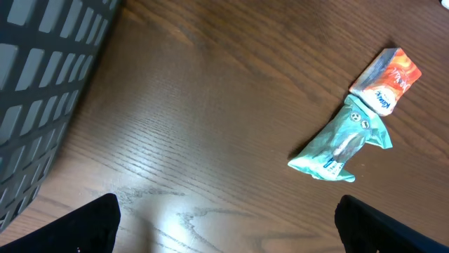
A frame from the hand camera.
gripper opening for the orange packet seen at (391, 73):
7.3 centimeters
